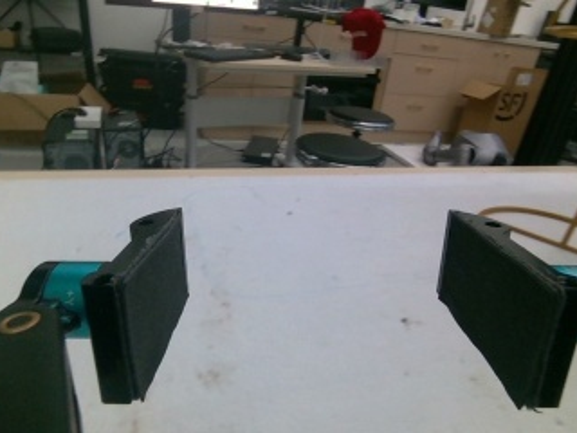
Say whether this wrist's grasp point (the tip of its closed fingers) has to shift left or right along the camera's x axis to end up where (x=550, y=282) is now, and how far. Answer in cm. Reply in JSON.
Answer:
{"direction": "right", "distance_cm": 4.0}

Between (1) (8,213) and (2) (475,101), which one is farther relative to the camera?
(2) (475,101)

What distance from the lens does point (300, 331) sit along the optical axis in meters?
0.234

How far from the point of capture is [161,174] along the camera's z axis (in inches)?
16.79

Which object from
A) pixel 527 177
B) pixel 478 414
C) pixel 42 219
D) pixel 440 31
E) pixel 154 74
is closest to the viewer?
pixel 478 414

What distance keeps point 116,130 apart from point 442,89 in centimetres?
246.0

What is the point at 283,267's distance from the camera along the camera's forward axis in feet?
0.950

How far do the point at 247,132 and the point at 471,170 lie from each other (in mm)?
2276

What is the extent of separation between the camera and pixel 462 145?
2403 mm

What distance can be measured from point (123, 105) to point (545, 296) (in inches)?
114.13

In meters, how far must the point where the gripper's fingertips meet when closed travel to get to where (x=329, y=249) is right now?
0.208

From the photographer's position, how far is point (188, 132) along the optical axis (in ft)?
5.985

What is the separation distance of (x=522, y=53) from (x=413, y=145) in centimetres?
113.3

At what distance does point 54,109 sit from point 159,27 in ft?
3.481

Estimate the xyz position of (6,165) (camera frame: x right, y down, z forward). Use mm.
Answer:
(-1417, -258, 1907)

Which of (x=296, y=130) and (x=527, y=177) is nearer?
(x=527, y=177)

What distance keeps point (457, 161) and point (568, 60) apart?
3.935 ft

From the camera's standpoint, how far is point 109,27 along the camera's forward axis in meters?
2.671

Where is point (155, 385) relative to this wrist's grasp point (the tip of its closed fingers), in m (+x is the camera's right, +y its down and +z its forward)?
(-0.071, 0.075, 0.075)

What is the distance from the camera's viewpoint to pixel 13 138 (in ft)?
6.931

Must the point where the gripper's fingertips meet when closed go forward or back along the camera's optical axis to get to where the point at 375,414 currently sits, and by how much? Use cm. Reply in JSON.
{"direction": "forward", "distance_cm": 7.7}

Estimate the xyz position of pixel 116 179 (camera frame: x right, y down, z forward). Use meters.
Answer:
(-0.175, -0.037, 0.391)

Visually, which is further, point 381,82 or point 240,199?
point 381,82

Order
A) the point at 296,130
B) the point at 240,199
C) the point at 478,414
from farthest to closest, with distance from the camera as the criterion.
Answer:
the point at 296,130, the point at 240,199, the point at 478,414

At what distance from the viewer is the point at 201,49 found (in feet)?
4.761

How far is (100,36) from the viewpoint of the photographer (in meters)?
2.680

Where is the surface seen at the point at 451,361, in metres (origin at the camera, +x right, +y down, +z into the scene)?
(0.093, 0.083, 0.226)
